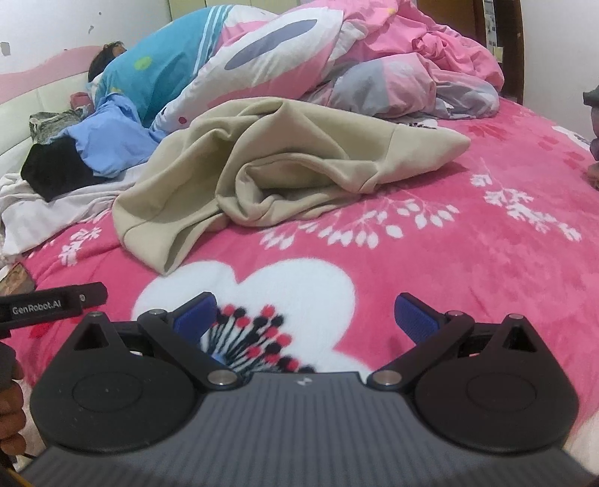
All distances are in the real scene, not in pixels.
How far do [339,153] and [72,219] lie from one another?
0.437m

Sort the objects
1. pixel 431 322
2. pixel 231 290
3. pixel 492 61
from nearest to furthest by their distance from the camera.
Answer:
1. pixel 431 322
2. pixel 231 290
3. pixel 492 61

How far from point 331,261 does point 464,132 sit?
1.439ft

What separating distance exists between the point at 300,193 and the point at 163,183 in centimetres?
15.5

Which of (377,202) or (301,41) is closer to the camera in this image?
(377,202)

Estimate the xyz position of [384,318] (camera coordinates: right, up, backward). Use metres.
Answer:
(0.052, -0.055, -0.170)

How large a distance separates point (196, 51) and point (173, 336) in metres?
0.805

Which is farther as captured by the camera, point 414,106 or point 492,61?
point 492,61

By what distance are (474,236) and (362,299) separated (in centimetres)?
12.5

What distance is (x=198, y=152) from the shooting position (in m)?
0.269

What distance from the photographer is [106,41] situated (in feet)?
3.567

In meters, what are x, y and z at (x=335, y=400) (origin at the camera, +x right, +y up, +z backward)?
(0.006, -0.034, -0.050)

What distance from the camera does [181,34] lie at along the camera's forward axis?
58.1cm

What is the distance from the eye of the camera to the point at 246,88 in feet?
1.602

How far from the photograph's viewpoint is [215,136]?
0.260 metres

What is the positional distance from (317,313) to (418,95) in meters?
0.493

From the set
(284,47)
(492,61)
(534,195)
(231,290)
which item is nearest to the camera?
(231,290)

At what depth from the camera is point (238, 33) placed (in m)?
0.608

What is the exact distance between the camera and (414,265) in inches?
8.10

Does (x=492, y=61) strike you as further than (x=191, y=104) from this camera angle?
Yes

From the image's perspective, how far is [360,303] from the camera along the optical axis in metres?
0.185

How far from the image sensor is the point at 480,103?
1.668 ft

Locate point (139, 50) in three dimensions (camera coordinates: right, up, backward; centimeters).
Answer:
(-45.5, 50.6, -54.1)
